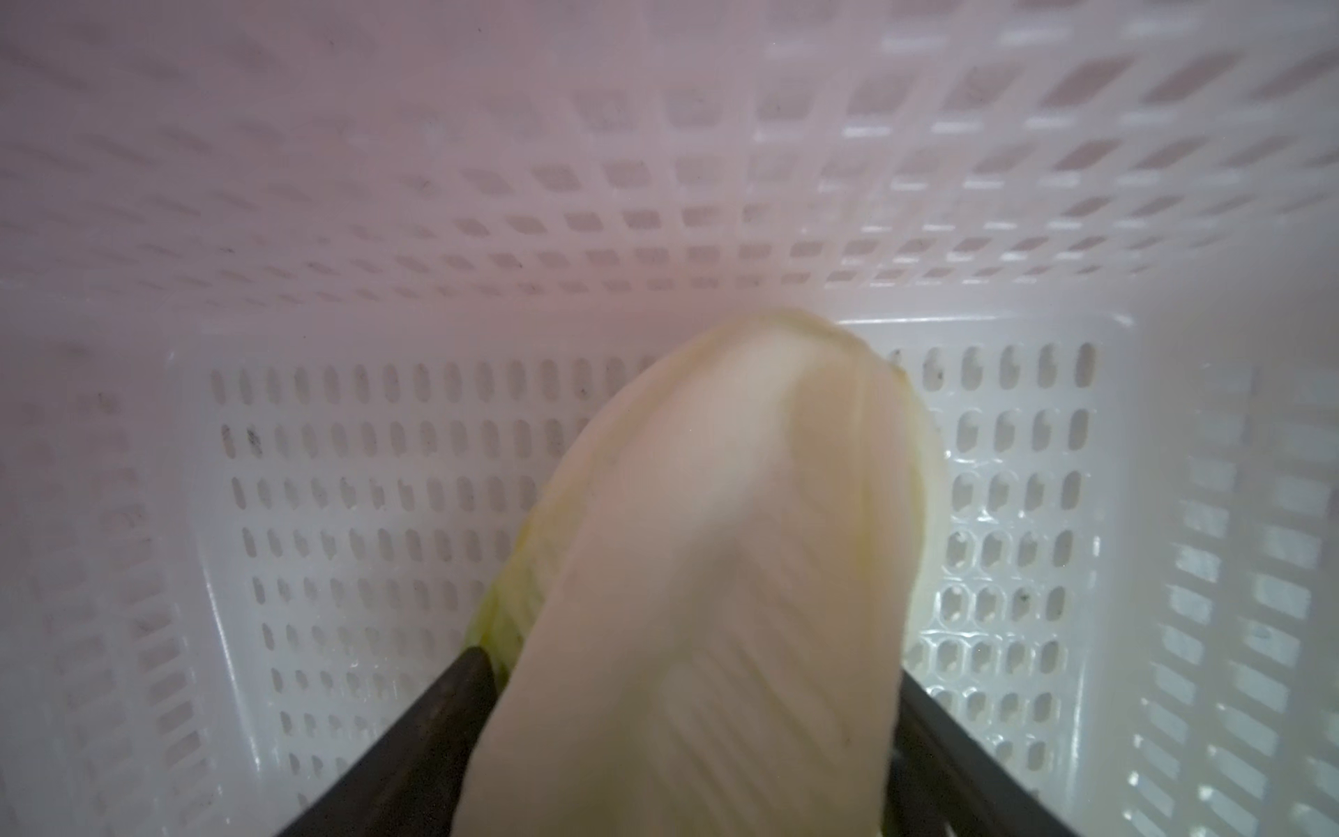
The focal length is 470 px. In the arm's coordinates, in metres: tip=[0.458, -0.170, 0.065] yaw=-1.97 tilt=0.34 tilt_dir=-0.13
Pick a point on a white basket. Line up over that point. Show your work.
White basket: at (258, 411)
Where the gripper would land: (684, 566)
Gap right in the image ≈ -0.131 m
Gap up in the image ≈ 0.043 m
Image right, in the arm's axes = (cos(yaw), sin(yaw)) = (cos(-1.97), sin(-1.97)) = (-0.389, -0.921)
Image up, in the arm's axes = (-sin(yaw), cos(yaw)) = (0.921, -0.389)
Move = gap right × image right + gap up × image up = -0.131 × (-0.389, -0.921) + 0.043 × (0.921, -0.389) = (0.091, 0.104) m
Target = tip + move = (0.458, -0.170) + (0.091, 0.104) = (0.549, -0.066) m
Length of the move = √(0.091² + 0.104²) = 0.138 m
Already lined up (within 0.02 m)? 0.138 ≥ 0.02, so no
